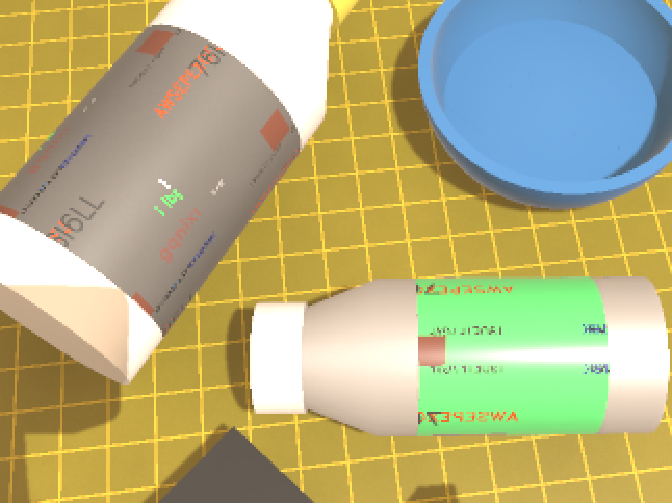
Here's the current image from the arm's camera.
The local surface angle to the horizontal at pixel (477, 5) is 77°.
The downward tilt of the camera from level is 64°.
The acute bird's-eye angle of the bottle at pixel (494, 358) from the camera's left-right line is 1°.
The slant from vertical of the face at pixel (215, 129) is 53°.
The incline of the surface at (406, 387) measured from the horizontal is 40°.
